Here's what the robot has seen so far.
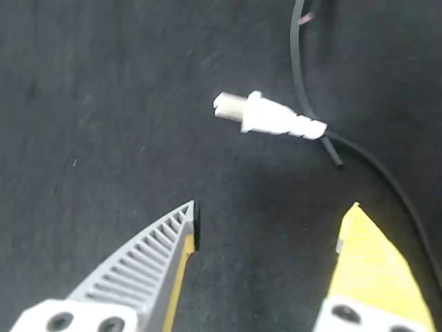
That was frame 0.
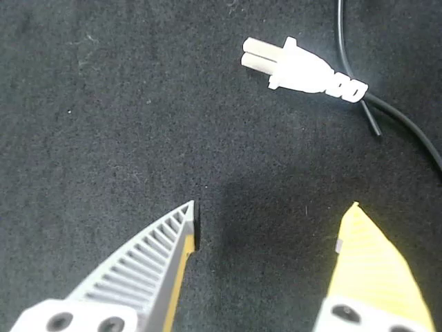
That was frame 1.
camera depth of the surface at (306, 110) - 14.4 centimetres
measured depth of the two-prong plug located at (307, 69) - 13.0 centimetres
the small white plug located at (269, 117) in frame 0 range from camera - 15.4 centimetres
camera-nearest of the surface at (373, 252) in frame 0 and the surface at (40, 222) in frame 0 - the surface at (373, 252) in frame 0
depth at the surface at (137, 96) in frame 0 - 17.6 centimetres
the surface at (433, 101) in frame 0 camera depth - 16.2 centimetres
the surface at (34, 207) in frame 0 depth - 17.7 centimetres
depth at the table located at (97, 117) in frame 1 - 15.2 centimetres
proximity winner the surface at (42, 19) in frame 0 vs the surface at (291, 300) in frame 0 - the surface at (291, 300) in frame 0
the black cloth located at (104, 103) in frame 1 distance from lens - 15.2 centimetres
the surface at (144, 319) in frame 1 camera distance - 7.4 centimetres
